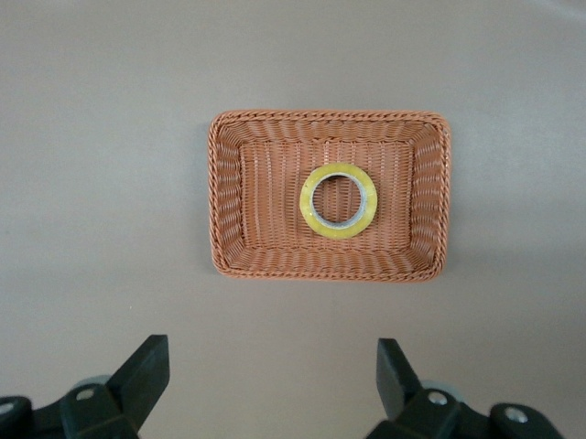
What translation of the gripper, in its own frame, lands the fingertips on the brown basket at 265,151, in centimetres? No need to be exact. Use signs: + is right and down and forward. [-4, -14, 41]
How far apart sideways are the gripper tips and the tape at 346,229, and in what direction, in centimetres? No need to be exact. Count right as positive. 9
After a 60 cm push forward along its pointing axis, is the end effector still shy of the tape at 346,229? no
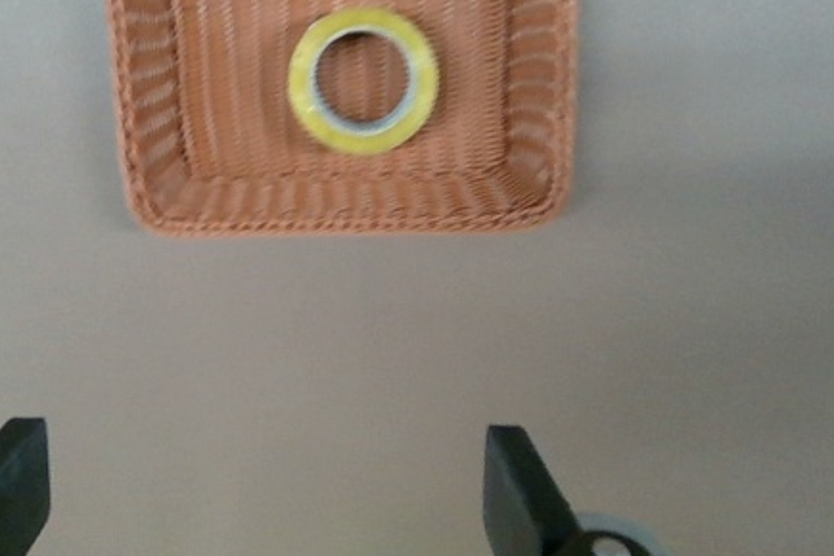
What translation of the gripper, in its own frame, lands the fingertips on the tape at 349,137, in centimetres? No need to be exact. Positive means right and down and forward. [4, -6, 43]
